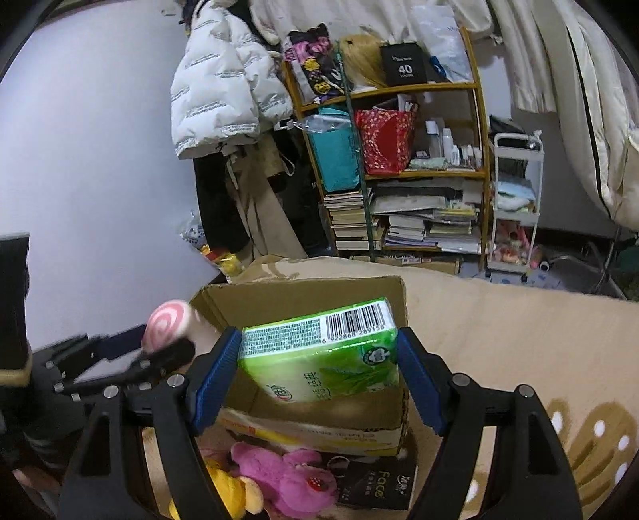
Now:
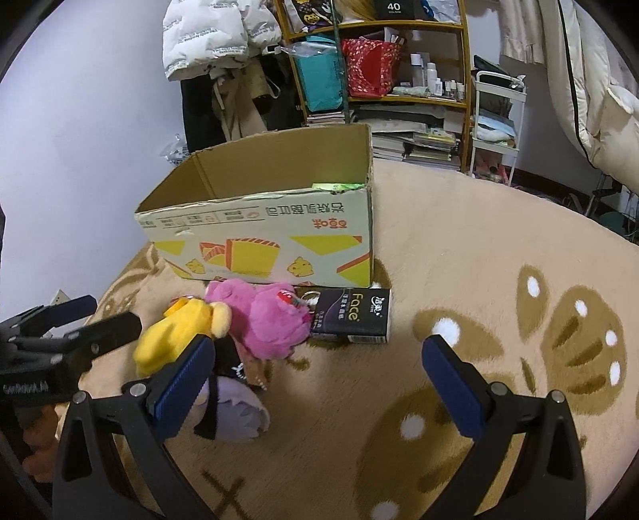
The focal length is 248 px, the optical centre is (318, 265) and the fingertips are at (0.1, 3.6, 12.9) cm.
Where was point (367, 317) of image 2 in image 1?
[391, 495]
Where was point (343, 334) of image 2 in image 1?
[369, 506]
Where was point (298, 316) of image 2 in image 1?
[327, 495]
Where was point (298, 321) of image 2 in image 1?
[326, 499]
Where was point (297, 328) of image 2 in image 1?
[325, 503]
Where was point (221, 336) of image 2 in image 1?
[255, 513]
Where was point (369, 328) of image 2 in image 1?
[393, 504]
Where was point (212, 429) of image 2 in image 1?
out of view
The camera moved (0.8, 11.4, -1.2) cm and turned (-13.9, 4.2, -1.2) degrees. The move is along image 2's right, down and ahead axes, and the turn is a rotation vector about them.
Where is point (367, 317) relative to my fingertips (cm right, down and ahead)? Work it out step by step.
Match in image 1: (391, 495)
Lens distortion: too large to triangulate
Depth ≈ 19.0 cm
Right of the camera = (x − centre x) × depth ÷ focal length = (367 − 318) × 19.0 ÷ 248 = 3.8 cm
Down from the camera = (y − centre y) × depth ÷ focal length = (317 − 265) × 19.0 ÷ 248 = 4.0 cm
From the fingertips = (right, down, depth) − fingertips = (3.8, 4.0, 19.0) − (0.1, 3.6, 12.9) = (3.7, 0.4, 6.1) cm
Between the fingers? no
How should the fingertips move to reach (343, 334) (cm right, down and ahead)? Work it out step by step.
Match in image 1: (369, 506)
Lens distortion: too large to triangulate
Depth ≈ 19.1 cm
Right of the camera ≈ 2.0 cm
Down from the camera ≈ 5.5 cm
From the fingertips = (right, down, depth) − fingertips = (2.0, 5.5, 19.1) − (0.1, 3.6, 12.9) = (1.9, 1.9, 6.2) cm
Between the fingers? no
